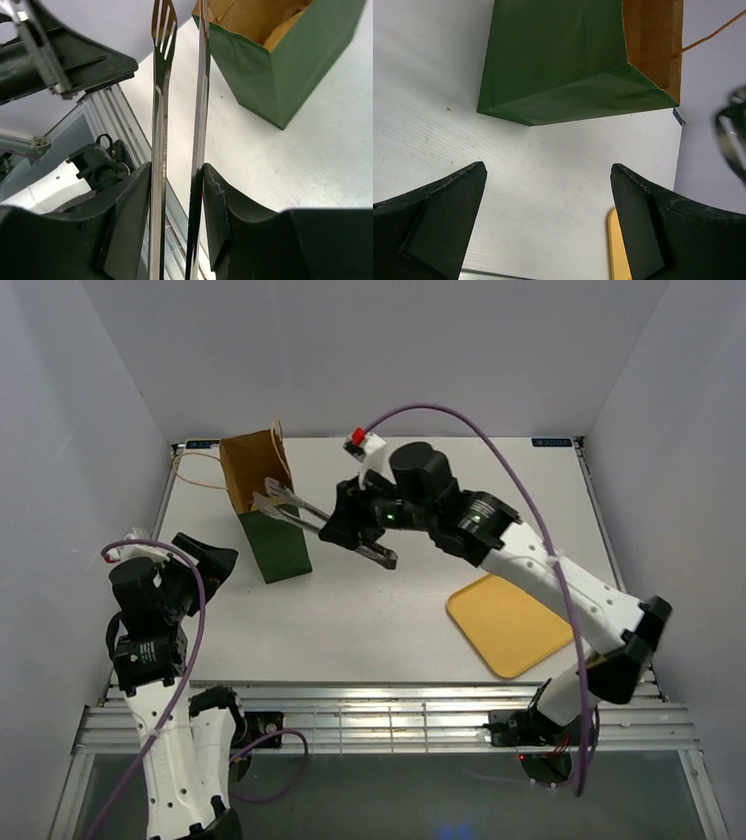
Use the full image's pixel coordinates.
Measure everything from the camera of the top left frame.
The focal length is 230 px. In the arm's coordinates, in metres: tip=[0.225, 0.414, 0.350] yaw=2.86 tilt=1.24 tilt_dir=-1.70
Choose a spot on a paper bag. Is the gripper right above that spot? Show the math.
Paper bag: pixel (274, 76)
Going straight down, the gripper lands at: (254, 201)
Offset right in the image ≈ 0.065 m
Offset up in the image ≈ 0.118 m
Image right, in the arm's axes = (cos(yaw), sin(yaw)) = (cos(2.86), sin(2.86)) = (-0.961, 0.278)
Image up, in the arm's axes = (-sin(yaw), cos(yaw)) = (-0.278, -0.961)
Move = offset right · image right + offset up · image up = 0.065 · (-0.961, 0.278) + 0.118 · (-0.278, -0.961) = (-0.095, -0.095) m
Goal = tip + move = (0.225, 0.414) + (-0.095, -0.095) = (0.130, 0.319) m
Distance to move = √((-0.095)² + (-0.095)²) = 0.134 m
Lined up (within 0.02 m)? 0.134 ≥ 0.02, so no
